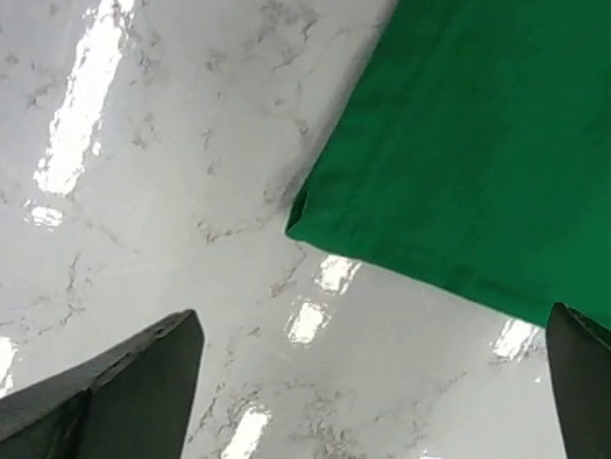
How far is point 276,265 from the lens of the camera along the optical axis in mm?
232

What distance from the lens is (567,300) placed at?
9.66 inches

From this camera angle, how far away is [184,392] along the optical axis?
0.141m

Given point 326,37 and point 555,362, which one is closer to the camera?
point 555,362

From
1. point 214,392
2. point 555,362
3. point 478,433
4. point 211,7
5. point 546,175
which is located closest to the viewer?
point 555,362

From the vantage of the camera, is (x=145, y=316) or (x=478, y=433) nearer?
(x=145, y=316)

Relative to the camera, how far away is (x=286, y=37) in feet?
0.651

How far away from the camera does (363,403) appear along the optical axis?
0.861 ft

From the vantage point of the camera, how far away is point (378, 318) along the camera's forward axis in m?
0.245

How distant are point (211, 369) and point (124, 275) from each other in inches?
1.95

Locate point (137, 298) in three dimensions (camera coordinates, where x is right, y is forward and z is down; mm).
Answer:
(-58, 233, 24)

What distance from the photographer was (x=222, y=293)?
23.5 centimetres

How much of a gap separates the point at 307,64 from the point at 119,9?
0.185ft

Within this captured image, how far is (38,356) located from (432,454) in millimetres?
165

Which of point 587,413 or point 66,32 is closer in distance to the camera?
point 587,413

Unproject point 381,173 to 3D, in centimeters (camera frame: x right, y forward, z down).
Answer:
(2.6, 21.8, -1.9)

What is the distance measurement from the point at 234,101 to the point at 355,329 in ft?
0.320

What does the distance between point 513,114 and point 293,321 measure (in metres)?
0.109

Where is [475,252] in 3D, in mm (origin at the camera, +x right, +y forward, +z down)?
(63, 234, 9)

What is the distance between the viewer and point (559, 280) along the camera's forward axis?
9.50 inches

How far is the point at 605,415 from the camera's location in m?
0.103

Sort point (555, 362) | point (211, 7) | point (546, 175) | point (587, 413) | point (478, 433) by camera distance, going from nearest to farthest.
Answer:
point (587, 413) → point (555, 362) → point (211, 7) → point (546, 175) → point (478, 433)

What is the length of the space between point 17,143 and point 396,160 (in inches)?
4.66
